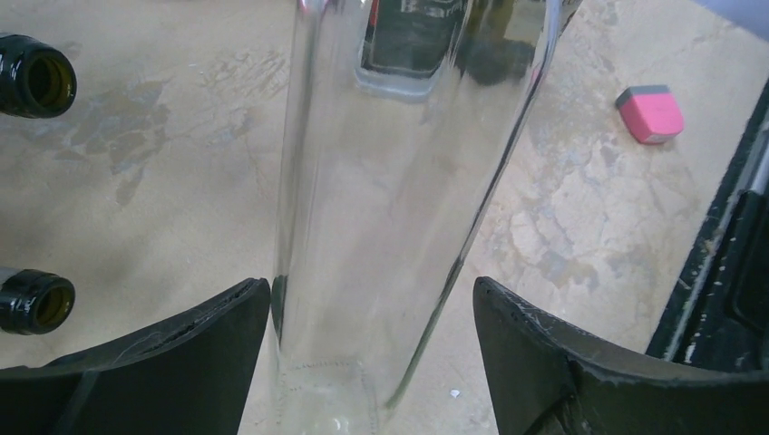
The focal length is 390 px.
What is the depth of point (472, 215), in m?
0.310
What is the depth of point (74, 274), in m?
0.259
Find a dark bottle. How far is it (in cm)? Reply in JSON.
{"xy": [38, 83], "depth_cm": 14.0}
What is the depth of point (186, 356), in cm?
8.6
